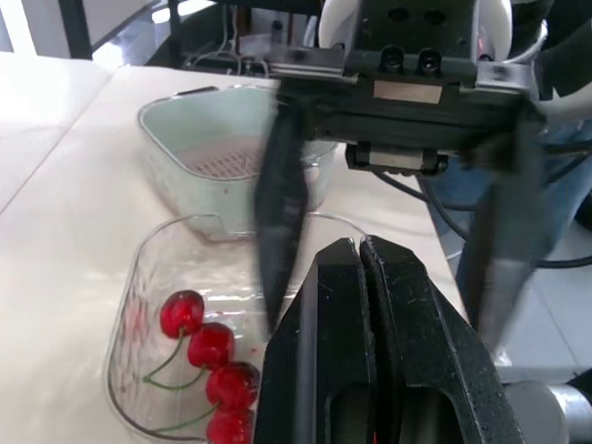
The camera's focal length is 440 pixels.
Estimate the camera's range to point (173, 392). In meters, please. Tell me briefly.
Answer: 0.262 meters.
please estimate depth for point (169, 294)
In meters, please. Tell me briefly.
Answer: Around 0.319 meters.
Is it point (355, 7) or point (244, 375) that's closer to the camera? Tell me briefly.
Answer: The closer one is point (355, 7).
What depth would a depth sensor at the camera report for point (419, 353) (meters)? Tell me briefly.
Answer: I'd estimate 0.060 meters.
